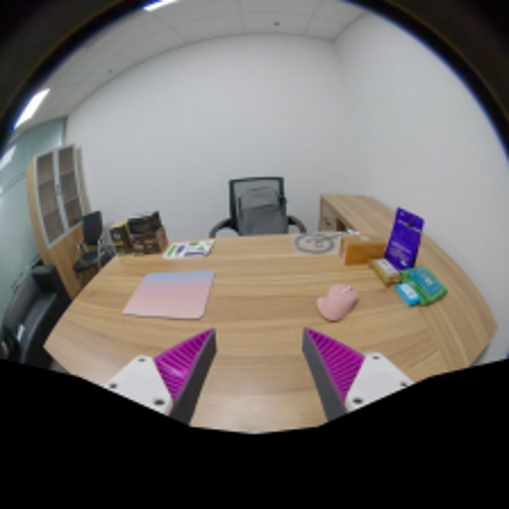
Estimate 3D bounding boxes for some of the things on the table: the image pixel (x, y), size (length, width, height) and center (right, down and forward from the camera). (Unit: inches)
pink computer mouse: [341, 298]; [3.9, 2.8, 1.5]; [8.0, 4.5, 17.1] in

